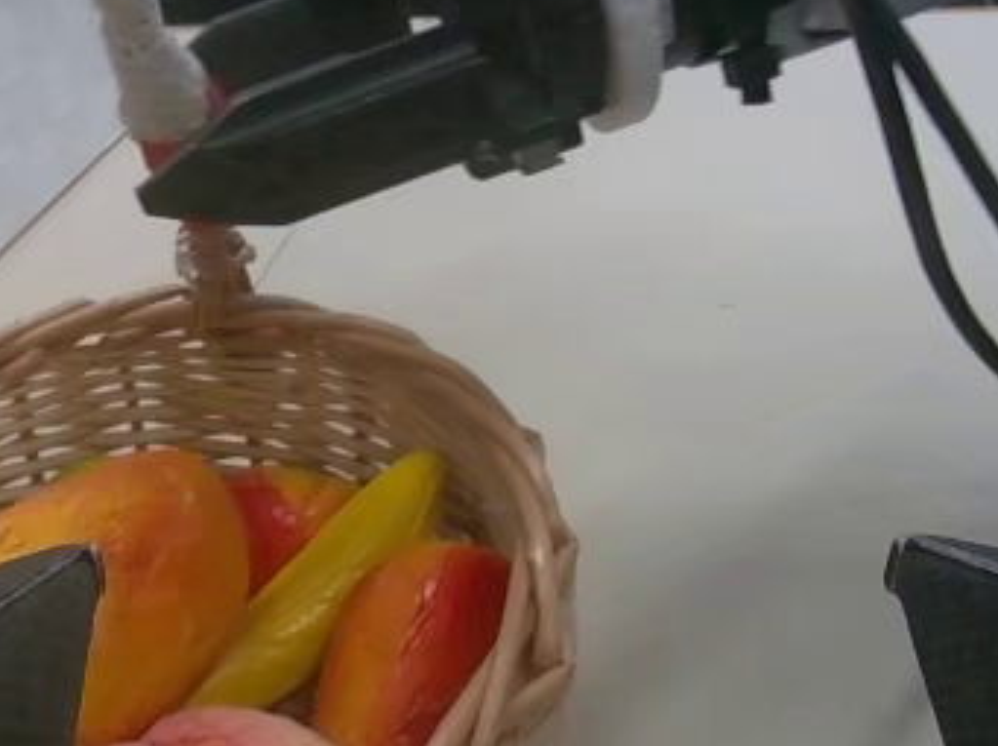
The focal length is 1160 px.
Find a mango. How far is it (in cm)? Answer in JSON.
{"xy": [419, 621], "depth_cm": 23.5}
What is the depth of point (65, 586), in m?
0.10
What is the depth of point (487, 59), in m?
0.21
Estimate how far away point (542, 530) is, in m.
0.21
